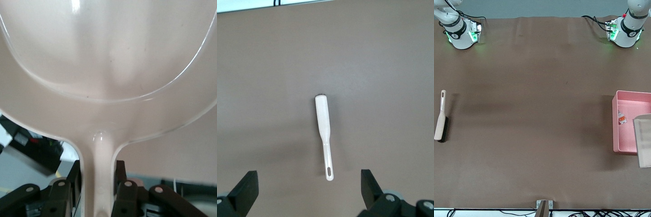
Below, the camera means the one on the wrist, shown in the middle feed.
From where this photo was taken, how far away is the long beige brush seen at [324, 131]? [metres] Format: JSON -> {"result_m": 0.577}
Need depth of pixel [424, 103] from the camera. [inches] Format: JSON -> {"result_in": 24.6}
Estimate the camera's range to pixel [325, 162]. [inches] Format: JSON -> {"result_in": 22.7}
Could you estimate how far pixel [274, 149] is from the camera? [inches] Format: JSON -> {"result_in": 24.3}
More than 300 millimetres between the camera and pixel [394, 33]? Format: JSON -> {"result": true}
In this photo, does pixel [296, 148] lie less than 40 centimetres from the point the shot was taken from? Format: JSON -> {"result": false}
